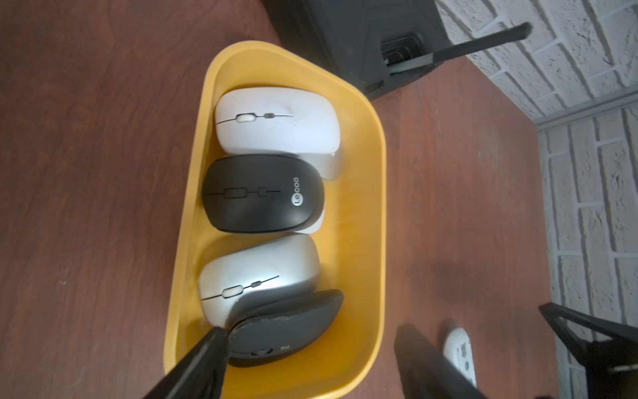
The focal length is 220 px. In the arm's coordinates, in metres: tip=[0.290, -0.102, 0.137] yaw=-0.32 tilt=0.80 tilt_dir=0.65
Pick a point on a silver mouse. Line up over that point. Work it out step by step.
Silver mouse: pixel (262, 266)
Going straight down, the gripper lands at: (252, 290)
Gap right in the image ≈ 0.008 m
Gap up in the image ≈ 0.017 m
Image right, in the arm's axes = (cos(yaw), sin(yaw)) = (cos(-0.32), sin(-0.32)) = (0.949, -0.315)
Image up, in the arm's axes = (-sin(yaw), cos(yaw)) = (0.315, 0.949)
Move = gap right × image right + gap up × image up = 0.008 × (0.949, -0.315) + 0.017 × (0.315, 0.949) = (0.013, 0.014) m
Goal = tip + move = (0.290, -0.102) + (0.013, 0.014) = (0.303, -0.088) m
Distance to move = √(0.013² + 0.014²) = 0.019 m
Lined up before moving (within 0.02 m)? 0.019 < 0.02, so yes
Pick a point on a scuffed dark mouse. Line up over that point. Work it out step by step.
Scuffed dark mouse: pixel (296, 342)
Going straight down, the gripper lands at: (252, 290)
Gap right in the image ≈ 0.034 m
Gap up in the image ≈ -0.038 m
Image right, in the arm's axes = (cos(yaw), sin(yaw)) = (cos(-0.32), sin(-0.32)) = (0.949, -0.315)
Image up, in the arm's axes = (-sin(yaw), cos(yaw)) = (0.315, 0.949)
Move = gap right × image right + gap up × image up = 0.034 × (0.949, -0.315) + (-0.038) × (0.315, 0.949) = (0.020, -0.047) m
Goal = tip + move = (0.290, -0.102) + (0.020, -0.047) = (0.310, -0.149) m
Distance to move = √(0.020² + (-0.047)²) = 0.051 m
Lined up before moving (within 0.02 m)? 0.051 ≥ 0.02, so no
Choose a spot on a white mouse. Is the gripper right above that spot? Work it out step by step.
White mouse: pixel (276, 121)
Going straight down, the gripper lands at: (252, 290)
Gap right in the image ≈ 0.007 m
Gap up in the image ≈ 0.127 m
Image right, in the arm's axes = (cos(yaw), sin(yaw)) = (cos(-0.32), sin(-0.32)) = (0.949, -0.315)
Image up, in the arm's axes = (-sin(yaw), cos(yaw)) = (0.315, 0.949)
Move = gap right × image right + gap up × image up = 0.007 × (0.949, -0.315) + 0.127 × (0.315, 0.949) = (0.047, 0.118) m
Goal = tip + move = (0.290, -0.102) + (0.047, 0.118) = (0.337, 0.016) m
Distance to move = √(0.047² + 0.118²) = 0.127 m
Lined up (within 0.02 m)? 0.127 ≥ 0.02, so no
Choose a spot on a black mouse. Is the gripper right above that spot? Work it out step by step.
Black mouse: pixel (262, 193)
Going straight down, the gripper lands at: (252, 290)
Gap right in the image ≈ -0.003 m
Gap up in the image ≈ 0.070 m
Image right, in the arm's axes = (cos(yaw), sin(yaw)) = (cos(-0.32), sin(-0.32)) = (0.949, -0.315)
Image up, in the arm's axes = (-sin(yaw), cos(yaw)) = (0.315, 0.949)
Move = gap right × image right + gap up × image up = -0.003 × (0.949, -0.315) + 0.070 × (0.315, 0.949) = (0.019, 0.067) m
Goal = tip + move = (0.290, -0.102) + (0.019, 0.067) = (0.309, -0.035) m
Distance to move = √(0.019² + 0.067²) = 0.070 m
Lined up (within 0.02 m)? 0.070 ≥ 0.02, so no
